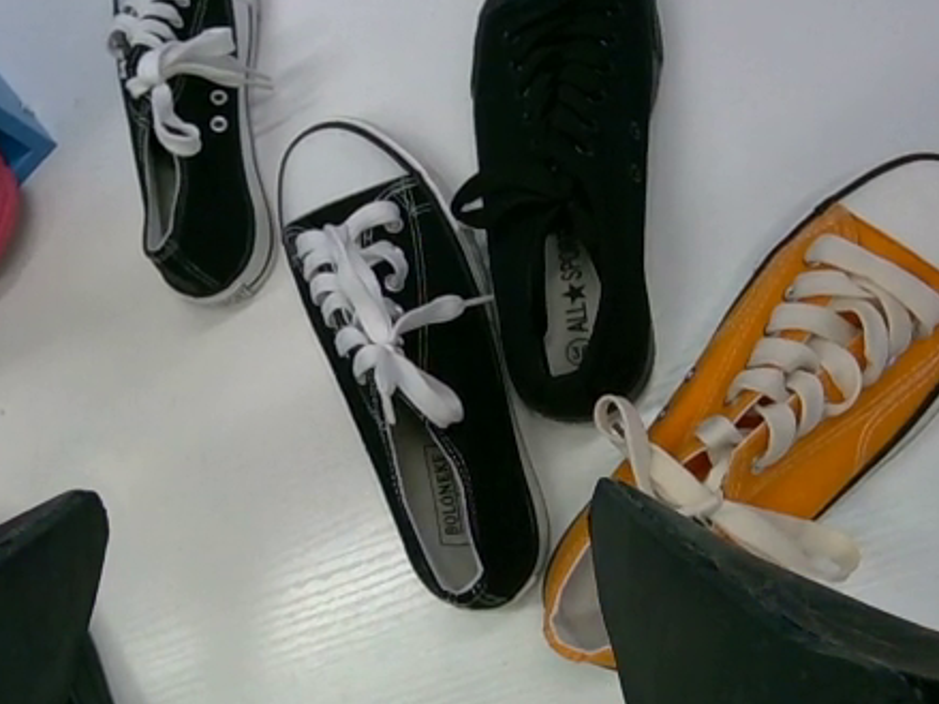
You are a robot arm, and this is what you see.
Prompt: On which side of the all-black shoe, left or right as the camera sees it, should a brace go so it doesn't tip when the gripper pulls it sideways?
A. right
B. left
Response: B. left

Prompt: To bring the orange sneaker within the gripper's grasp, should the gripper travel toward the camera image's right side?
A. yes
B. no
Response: A. yes

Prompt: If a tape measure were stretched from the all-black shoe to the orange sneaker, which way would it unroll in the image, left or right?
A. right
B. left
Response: A. right

